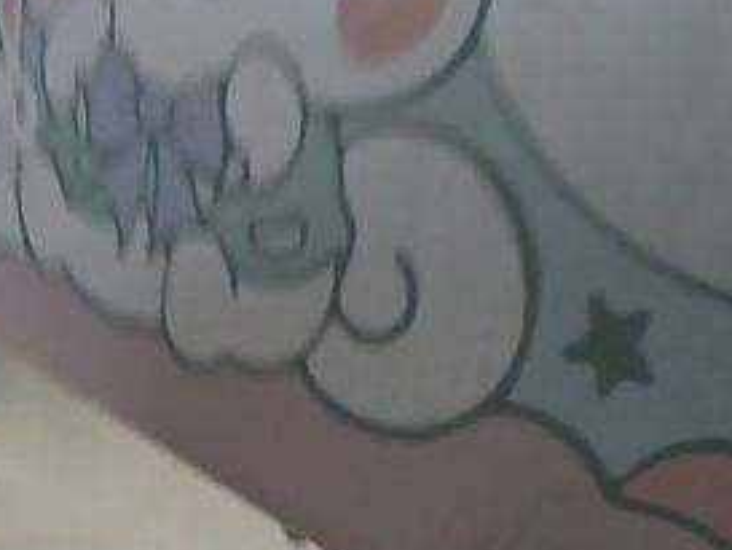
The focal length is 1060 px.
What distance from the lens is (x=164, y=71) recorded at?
9.2cm

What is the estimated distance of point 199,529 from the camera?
7.69 inches

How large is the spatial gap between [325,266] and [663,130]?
0.089ft

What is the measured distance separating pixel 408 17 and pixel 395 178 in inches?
0.44

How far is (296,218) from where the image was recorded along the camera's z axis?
0.082m

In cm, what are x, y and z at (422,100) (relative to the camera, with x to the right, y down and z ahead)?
(0.4, -1.2, 7.5)

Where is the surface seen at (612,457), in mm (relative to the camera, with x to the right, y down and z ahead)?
(15, 11, 66)

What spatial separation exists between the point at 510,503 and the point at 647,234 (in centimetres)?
2.0

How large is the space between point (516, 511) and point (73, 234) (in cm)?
5.3

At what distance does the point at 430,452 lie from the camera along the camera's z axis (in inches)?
2.91

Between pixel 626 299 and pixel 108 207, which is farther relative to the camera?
pixel 108 207

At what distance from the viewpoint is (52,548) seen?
0.225 m

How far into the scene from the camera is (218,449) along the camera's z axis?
0.088m

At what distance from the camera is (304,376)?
8.1cm

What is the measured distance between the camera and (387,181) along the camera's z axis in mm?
77

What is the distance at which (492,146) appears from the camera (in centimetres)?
7.1

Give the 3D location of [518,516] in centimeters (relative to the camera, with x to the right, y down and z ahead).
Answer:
(1.0, 1.6, 7.0)

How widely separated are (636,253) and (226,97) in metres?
0.038

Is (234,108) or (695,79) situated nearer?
(695,79)
